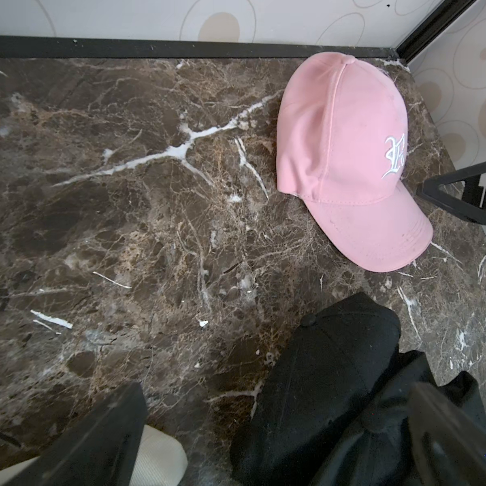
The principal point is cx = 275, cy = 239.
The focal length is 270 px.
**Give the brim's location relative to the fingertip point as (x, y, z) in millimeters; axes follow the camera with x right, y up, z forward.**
[128, 59, 232]

